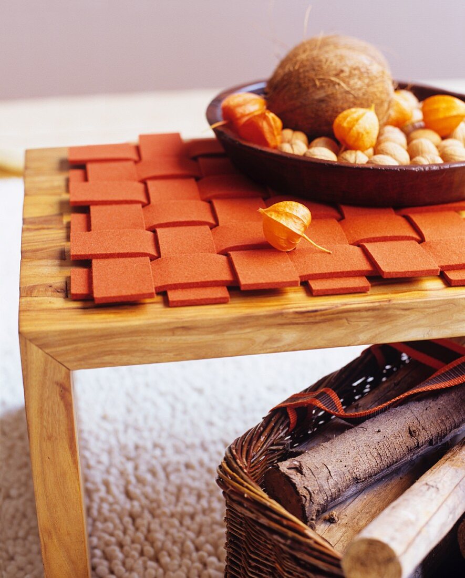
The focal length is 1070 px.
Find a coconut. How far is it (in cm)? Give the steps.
Position in the image: (329, 83)
Opposite edges: (266, 98), (388, 68)
Span in the image = sqrt((388 - 266)^2 + (98 - 68)^2) = 126 px
Physical span ≈ 11.7 cm
Distance = focal length * physical span / span in the image = 1070 * 11.7 / 126 = 99.4 cm
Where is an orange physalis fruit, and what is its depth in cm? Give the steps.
Position in the image: (286, 225)
Opposite edges: (259, 208), (330, 252)
Span in the image = sqrt((330 - 259)^2 + (252 - 208)^2) = 84 px
Physical span ≈ 6.8 cm
Distance = focal length * physical span / span in the image = 1070 * 6.8 / 84 = 86.6 cm
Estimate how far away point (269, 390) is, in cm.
124.2
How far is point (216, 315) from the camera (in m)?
0.816
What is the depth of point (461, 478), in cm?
79.4
